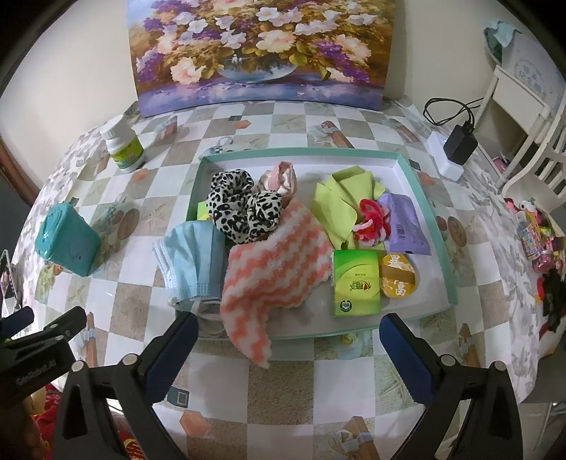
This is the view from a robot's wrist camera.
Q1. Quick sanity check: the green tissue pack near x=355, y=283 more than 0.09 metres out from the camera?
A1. yes

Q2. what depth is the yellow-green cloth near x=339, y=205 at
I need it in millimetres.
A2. 234 millimetres

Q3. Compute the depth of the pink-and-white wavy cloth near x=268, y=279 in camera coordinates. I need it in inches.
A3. 6.6 inches

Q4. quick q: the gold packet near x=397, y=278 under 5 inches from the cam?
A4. no

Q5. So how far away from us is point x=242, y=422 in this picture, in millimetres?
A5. 155 millimetres

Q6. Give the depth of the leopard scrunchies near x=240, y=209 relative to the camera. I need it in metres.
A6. 0.199 metres

